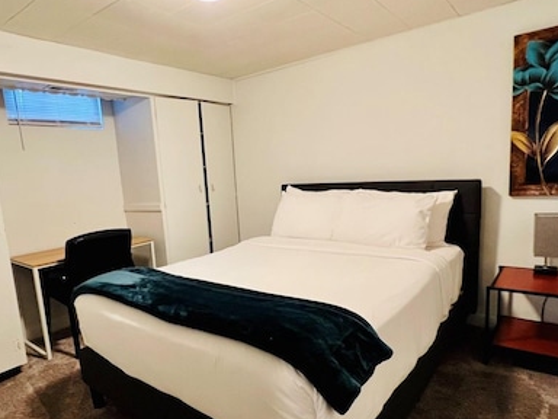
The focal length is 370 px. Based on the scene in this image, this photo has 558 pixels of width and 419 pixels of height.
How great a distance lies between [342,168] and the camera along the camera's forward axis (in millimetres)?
3466

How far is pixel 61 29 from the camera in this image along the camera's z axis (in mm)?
2475

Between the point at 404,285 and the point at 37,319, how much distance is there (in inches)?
118

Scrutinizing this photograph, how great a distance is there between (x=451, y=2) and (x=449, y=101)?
64 cm

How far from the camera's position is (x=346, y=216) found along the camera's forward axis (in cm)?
281

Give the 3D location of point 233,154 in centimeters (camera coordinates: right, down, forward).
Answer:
(-54, -60, 426)

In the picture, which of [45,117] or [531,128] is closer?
[531,128]

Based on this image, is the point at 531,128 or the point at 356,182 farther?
the point at 356,182

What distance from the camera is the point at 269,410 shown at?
3.67ft

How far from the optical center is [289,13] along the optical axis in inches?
100

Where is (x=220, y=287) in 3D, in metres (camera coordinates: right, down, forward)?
(-0.29, 0.38, 1.75)

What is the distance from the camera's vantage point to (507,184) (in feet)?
9.01

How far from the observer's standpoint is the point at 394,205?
2651mm

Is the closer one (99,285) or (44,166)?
(99,285)

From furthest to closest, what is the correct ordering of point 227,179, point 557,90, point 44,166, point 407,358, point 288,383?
point 227,179 > point 44,166 > point 557,90 > point 407,358 > point 288,383

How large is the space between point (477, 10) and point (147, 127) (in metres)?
2.70

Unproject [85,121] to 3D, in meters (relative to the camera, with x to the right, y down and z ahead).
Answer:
(-1.83, -0.81, 3.41)

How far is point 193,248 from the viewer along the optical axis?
3764 mm

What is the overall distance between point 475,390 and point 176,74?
11.2ft

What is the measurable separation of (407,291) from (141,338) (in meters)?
1.22

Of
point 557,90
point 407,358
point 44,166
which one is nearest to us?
point 407,358

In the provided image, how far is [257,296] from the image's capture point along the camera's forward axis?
1590 millimetres

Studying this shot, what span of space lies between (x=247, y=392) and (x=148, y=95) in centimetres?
291
